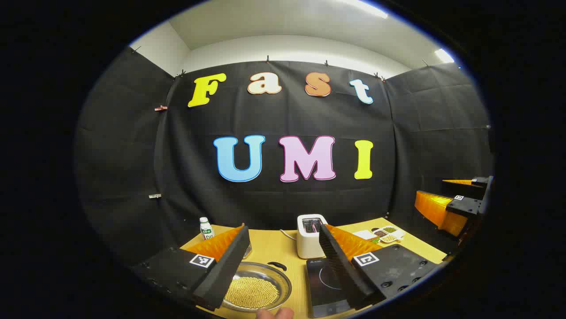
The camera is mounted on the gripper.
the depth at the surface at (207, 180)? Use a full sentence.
The estimated depth of the surface at (207, 180) from the camera is 829 millimeters.
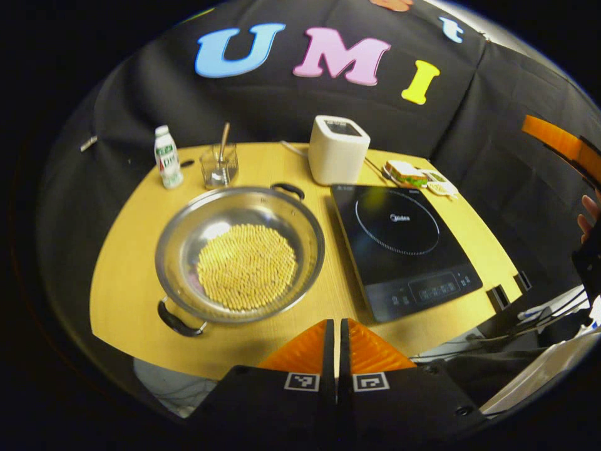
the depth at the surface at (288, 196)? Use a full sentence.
The estimated depth of the surface at (288, 196) from the camera is 373 millimeters.
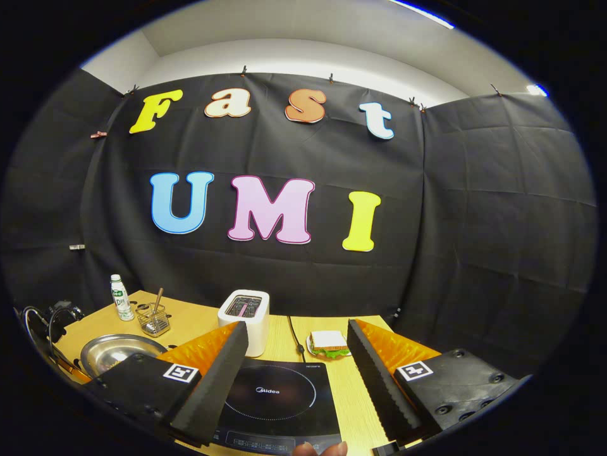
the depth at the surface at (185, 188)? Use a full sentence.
The estimated depth of the surface at (185, 188) from the camera is 811 millimeters.
